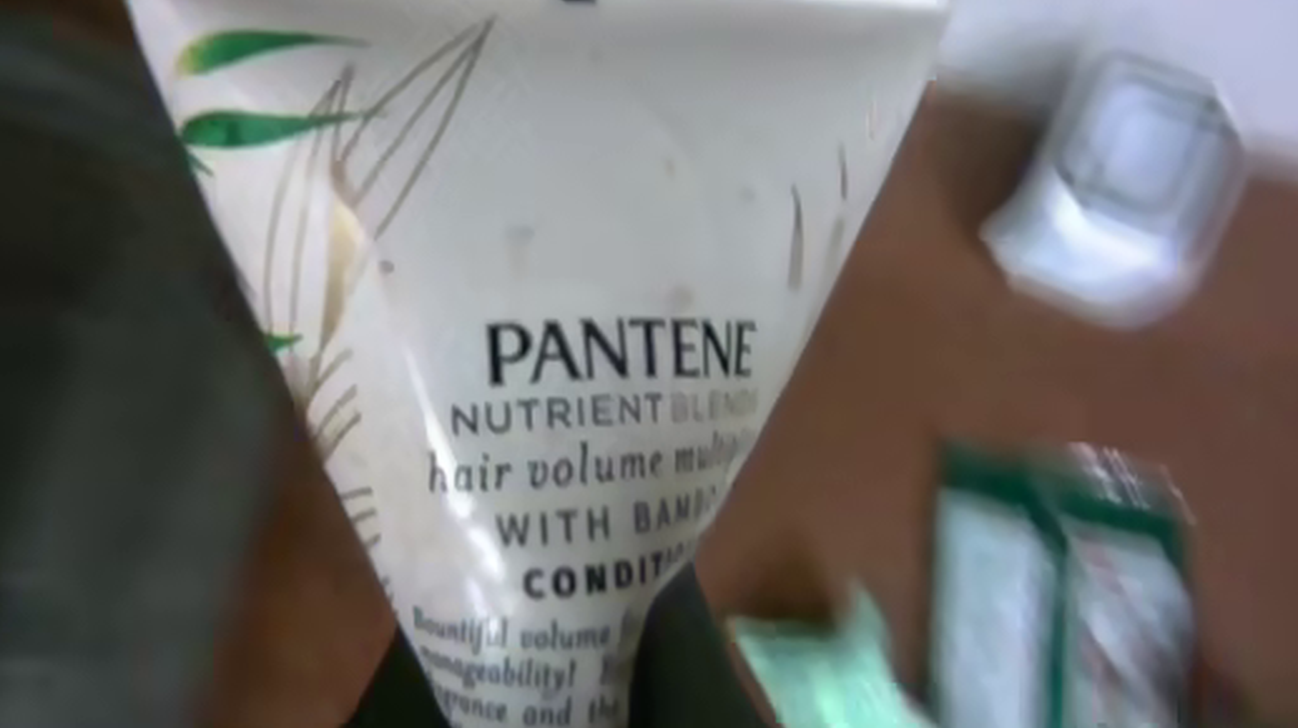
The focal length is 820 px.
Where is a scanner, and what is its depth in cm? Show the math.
Location: (1121, 179)
Opposite edges: (1061, 308), (1193, 77)
Apparent size = √((1193 − 1061)² + (308 − 77)²) = 266 px
Physical size ≈ 15.7 cm
Depth = focal length × physical size / apparent size = 820 × 15.7 / 266 = 48.4 cm
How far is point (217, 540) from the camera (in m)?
0.45
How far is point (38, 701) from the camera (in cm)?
41.0
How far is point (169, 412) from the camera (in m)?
0.46
